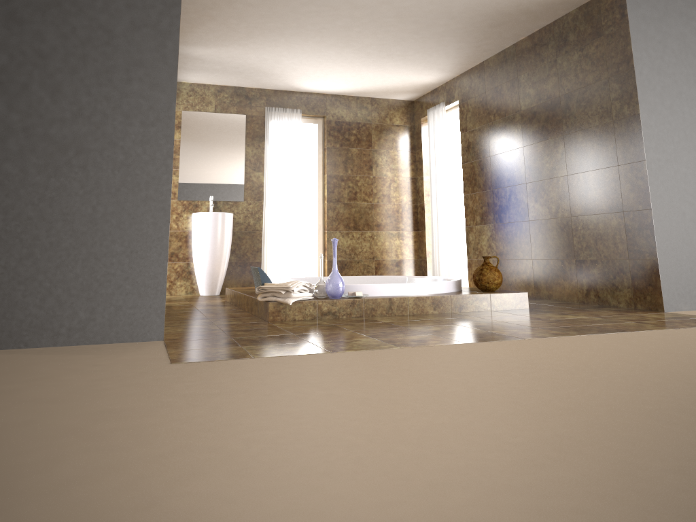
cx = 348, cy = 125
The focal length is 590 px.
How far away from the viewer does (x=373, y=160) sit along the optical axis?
777 centimetres

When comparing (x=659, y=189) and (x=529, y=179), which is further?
(x=529, y=179)

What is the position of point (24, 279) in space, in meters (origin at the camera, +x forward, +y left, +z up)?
(2.86, 1.58, -0.75)

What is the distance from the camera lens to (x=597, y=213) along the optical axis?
476 cm

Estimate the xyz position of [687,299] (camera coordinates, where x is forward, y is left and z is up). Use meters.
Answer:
(4.19, -2.42, -1.24)

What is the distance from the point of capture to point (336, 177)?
755 centimetres

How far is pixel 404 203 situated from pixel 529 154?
2480mm

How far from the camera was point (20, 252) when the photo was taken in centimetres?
288

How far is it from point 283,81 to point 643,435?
20.2 feet

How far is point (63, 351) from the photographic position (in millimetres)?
2698

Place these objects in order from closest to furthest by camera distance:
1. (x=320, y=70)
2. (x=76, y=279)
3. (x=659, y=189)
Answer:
(x=76, y=279) < (x=659, y=189) < (x=320, y=70)

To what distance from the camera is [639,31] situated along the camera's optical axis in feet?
15.0

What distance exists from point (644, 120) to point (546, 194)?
48.9 inches

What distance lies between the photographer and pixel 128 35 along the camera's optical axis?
3.27 meters

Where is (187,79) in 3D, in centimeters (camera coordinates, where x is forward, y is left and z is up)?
(703, 192, 56)

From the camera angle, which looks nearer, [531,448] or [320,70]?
[531,448]

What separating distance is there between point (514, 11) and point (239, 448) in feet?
15.1

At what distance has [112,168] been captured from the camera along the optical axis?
3.10 metres

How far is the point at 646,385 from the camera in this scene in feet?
6.14

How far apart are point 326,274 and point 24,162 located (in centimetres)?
480

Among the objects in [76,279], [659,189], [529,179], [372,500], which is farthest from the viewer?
[529,179]

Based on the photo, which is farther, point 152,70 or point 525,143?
point 525,143

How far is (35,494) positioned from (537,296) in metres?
4.99
